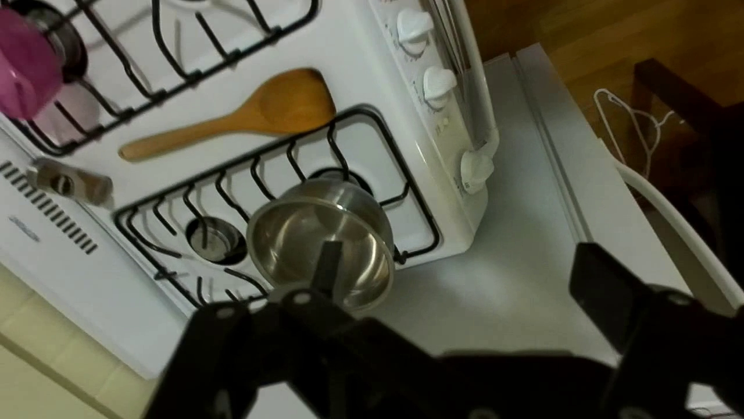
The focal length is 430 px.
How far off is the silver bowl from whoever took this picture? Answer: 54.2 cm.
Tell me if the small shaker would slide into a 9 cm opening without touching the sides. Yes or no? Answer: Yes.
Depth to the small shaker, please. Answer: 58.2 cm.
